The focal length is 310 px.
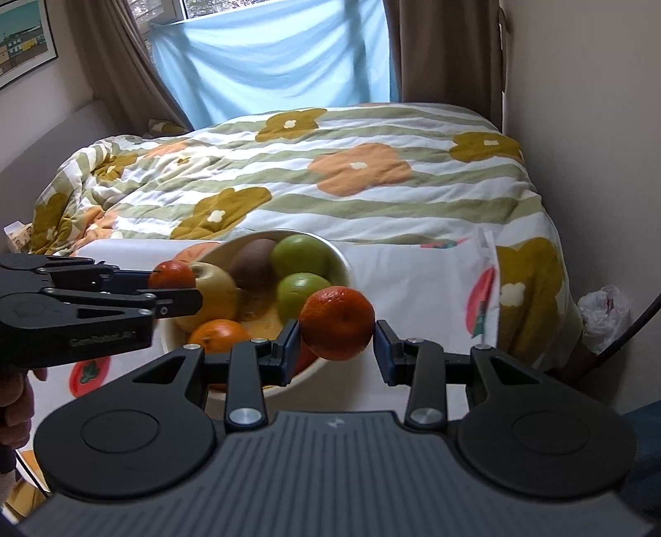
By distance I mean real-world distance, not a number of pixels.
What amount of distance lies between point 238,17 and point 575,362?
1907 mm

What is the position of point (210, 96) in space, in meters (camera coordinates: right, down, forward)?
(-0.710, -0.908, 1.490)

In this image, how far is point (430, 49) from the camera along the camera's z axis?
3.478 feet

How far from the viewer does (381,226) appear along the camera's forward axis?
0.65 m

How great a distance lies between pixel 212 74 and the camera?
1.40 metres

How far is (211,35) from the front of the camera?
123.4cm

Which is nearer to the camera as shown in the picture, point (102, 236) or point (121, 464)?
point (121, 464)

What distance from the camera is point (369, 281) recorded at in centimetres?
32.4

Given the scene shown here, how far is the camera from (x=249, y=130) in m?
1.20

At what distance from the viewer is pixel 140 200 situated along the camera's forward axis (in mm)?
986

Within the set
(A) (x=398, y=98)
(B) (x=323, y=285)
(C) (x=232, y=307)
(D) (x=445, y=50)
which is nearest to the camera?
(B) (x=323, y=285)

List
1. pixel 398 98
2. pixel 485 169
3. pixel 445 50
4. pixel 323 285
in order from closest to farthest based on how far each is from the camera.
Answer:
pixel 323 285 → pixel 485 169 → pixel 445 50 → pixel 398 98

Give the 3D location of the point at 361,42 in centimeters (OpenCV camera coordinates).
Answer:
(12.9, -103.5, 123.4)

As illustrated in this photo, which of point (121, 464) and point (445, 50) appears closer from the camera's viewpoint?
point (121, 464)

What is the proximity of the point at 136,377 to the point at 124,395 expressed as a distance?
1.2 cm

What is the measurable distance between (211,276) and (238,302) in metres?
0.04

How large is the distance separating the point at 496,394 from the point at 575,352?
2.297 feet

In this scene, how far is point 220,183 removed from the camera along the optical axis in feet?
3.07

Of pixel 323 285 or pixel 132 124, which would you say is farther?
pixel 132 124

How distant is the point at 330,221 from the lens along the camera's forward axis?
27.53 inches

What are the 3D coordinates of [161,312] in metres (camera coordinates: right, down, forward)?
(-0.098, 0.032, 0.152)

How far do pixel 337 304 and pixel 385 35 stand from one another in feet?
5.03

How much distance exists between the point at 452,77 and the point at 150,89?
1617 millimetres
